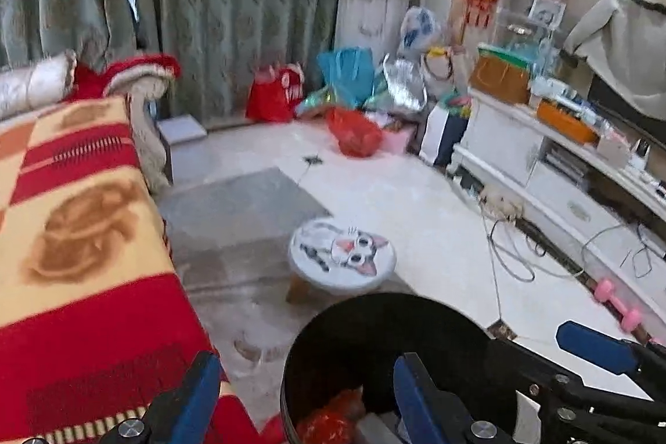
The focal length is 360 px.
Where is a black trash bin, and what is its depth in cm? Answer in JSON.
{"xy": [387, 302], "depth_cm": 33.6}
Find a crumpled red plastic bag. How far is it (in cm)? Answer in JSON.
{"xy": [326, 426], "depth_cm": 35.2}
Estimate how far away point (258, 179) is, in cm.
144.9
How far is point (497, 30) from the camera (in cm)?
129.2
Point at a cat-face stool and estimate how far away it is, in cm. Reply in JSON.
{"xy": [344, 258], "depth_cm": 85.1}
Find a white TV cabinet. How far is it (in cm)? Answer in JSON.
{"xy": [573, 197], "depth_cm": 111.3}
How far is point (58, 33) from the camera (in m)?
1.078
